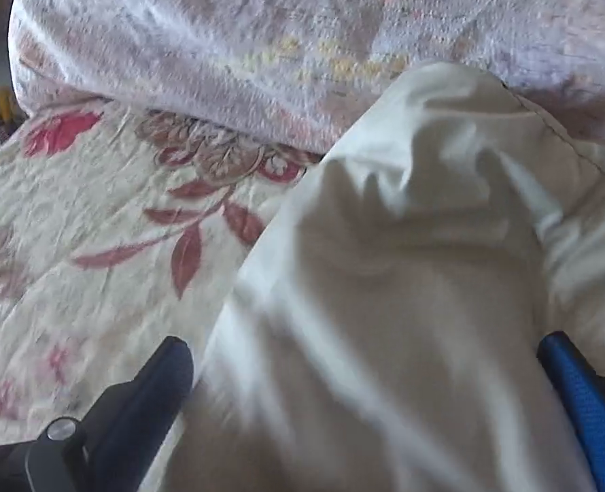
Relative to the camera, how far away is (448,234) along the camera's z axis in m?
0.119

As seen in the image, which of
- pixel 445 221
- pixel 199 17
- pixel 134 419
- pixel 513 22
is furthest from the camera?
pixel 199 17

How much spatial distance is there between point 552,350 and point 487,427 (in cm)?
2.9

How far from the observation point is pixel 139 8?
20.3 centimetres

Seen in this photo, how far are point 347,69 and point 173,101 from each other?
0.366ft

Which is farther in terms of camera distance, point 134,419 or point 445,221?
point 445,221

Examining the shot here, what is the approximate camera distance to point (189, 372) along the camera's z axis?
0.372ft

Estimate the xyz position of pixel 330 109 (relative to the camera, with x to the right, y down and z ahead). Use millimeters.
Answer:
(12, -65, 193)

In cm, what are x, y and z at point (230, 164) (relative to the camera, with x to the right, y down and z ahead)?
(-4.1, -4.5, 22.9)

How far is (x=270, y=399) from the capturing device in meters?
0.098

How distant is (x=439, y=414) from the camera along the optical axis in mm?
88

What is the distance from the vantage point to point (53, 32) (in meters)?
0.231

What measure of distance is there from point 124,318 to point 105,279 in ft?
0.086

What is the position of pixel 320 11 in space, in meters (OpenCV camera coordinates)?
(0.005, -0.111, 0.177)

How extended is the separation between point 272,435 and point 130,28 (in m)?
0.232

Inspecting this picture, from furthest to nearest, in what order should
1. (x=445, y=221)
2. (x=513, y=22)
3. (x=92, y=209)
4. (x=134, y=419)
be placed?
(x=92, y=209)
(x=513, y=22)
(x=445, y=221)
(x=134, y=419)

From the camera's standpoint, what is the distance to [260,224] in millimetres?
202

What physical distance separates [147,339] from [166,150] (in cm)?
12.1

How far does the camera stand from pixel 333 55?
0.178 metres

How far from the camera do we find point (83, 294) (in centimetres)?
18.5

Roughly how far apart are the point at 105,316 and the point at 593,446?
0.627 feet

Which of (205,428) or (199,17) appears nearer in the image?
(205,428)

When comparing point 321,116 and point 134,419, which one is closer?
point 134,419
